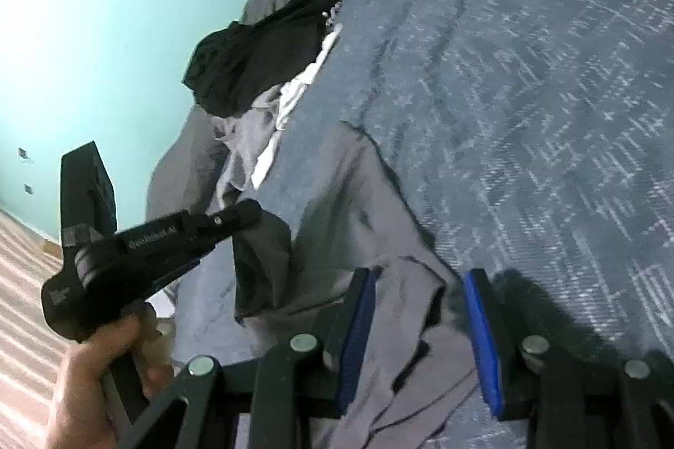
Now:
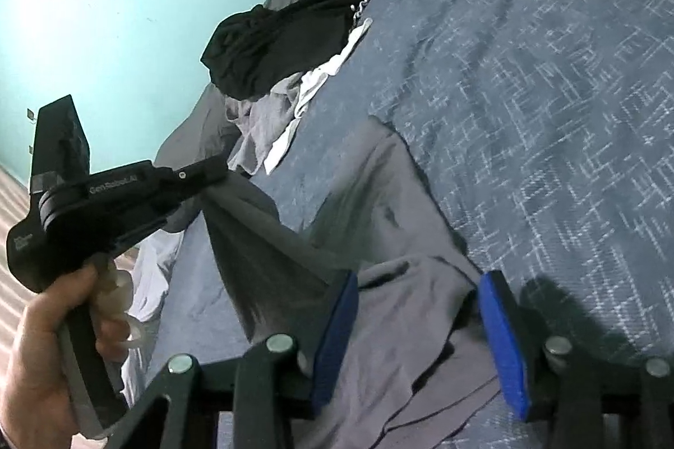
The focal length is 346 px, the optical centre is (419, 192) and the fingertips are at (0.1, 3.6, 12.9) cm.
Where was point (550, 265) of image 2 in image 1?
[514, 255]
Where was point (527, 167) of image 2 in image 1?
[486, 157]
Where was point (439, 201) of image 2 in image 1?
[408, 200]
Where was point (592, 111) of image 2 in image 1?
[549, 92]
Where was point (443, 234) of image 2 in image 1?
[412, 232]
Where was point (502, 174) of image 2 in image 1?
[463, 167]
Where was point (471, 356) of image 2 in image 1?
[444, 354]
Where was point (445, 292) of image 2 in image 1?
[415, 290]
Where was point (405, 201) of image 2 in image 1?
[377, 203]
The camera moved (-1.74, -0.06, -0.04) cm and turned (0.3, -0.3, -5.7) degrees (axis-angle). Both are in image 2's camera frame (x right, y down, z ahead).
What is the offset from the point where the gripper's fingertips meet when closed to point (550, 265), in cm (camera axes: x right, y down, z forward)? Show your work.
Same point in image 1: (514, 255)
Lens distortion: too large to triangulate
Depth ≈ 12.8 cm
Right of the camera ≈ 5.2 cm
Down from the camera ≈ 2.9 cm
Offset = (right, down, depth) − fingertips = (5.2, 2.9, 12.8) − (0.1, 3.6, 12.9) = (5.1, -0.7, -0.1) cm
Would the fingertips close on that exact spot? no
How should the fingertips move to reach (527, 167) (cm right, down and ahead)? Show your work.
Same point in image 1: (486, 157)
Lens distortion: small
Corrected for the turn = (486, 157) rotated by (-0.3, 0.3, 5.7) degrees = (491, 166)
Disparity in x = 491 − 527 = -36 px
Pixels from centre = 491 − 419 = 72 px
Depth = (focal length × move right − pixels from centre × move ahead) / disparity = (346 × (-1.74) − 72 × (-0.04)) / (-36) = (-602.04 − (-2.88)) / (-36) = -599.16 / (-36) = 16.6 cm
Right of the camera ≈ 5.4 cm
Down from the camera ≈ -1.2 cm
Offset = (right, down, depth) − fingertips = (5.4, -1.2, 16.6) − (0.1, 3.6, 12.9) = (5.3, -4.8, 3.7) cm
Would the fingertips close on that exact spot? no
